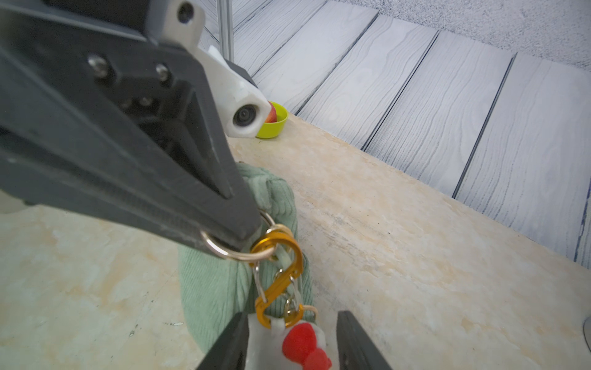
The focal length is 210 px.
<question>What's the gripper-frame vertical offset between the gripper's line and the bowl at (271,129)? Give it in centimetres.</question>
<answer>0.9 centimeters up.</answer>
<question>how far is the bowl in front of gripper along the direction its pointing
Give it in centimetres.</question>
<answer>Approximately 38.9 centimeters.</answer>
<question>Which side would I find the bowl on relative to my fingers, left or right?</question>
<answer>Left.</answer>
